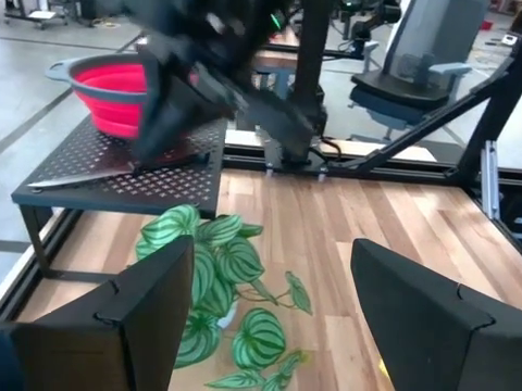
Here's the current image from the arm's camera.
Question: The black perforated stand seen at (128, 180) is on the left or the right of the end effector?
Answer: The answer is left.

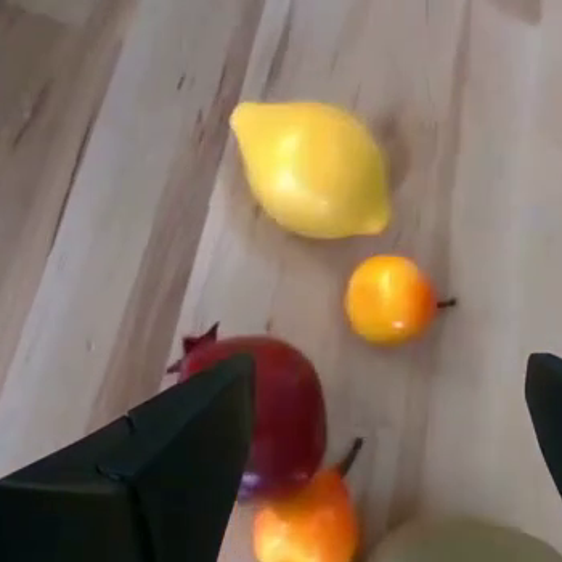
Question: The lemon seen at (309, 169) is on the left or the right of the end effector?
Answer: The answer is left.

